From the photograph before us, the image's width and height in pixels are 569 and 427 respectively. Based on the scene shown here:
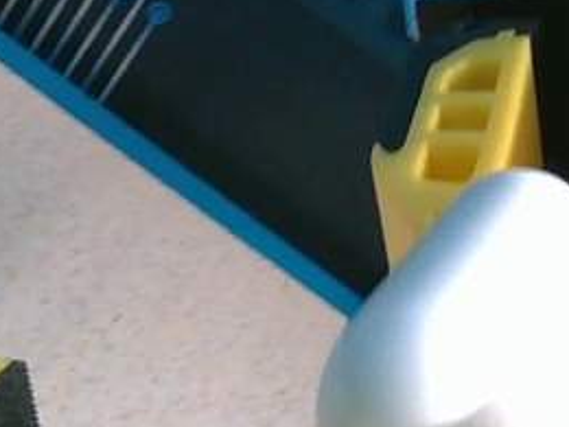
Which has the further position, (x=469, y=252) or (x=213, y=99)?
(x=213, y=99)

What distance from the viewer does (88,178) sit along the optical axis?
0.61 m

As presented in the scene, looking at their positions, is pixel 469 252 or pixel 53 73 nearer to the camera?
pixel 469 252

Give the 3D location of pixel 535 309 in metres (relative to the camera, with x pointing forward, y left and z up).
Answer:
(0.105, -0.031, -0.012)

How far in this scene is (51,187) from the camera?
57.3cm

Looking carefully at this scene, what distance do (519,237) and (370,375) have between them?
0.094ft

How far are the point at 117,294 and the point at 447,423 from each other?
1.476 feet

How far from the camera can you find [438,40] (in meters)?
0.18

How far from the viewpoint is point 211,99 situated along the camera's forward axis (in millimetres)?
713

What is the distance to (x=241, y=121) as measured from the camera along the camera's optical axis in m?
0.71

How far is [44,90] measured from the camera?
702 millimetres

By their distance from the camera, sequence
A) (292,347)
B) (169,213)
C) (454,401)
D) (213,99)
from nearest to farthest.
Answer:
(454,401) → (292,347) → (169,213) → (213,99)

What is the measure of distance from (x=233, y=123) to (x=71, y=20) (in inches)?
6.40

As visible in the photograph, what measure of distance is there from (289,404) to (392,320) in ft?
1.50

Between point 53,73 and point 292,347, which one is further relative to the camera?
point 53,73

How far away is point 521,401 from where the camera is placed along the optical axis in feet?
0.33

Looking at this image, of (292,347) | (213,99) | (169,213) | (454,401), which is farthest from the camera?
(213,99)

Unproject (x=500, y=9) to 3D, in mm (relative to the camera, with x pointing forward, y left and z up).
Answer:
(187, -49, 46)

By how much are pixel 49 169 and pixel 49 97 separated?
13.5 cm

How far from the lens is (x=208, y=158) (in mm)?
730

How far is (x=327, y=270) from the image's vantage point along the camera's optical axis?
0.74m

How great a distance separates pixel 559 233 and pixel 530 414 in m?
0.03

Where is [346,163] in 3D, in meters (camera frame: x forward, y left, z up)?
(0.707, -0.052, 0.043)
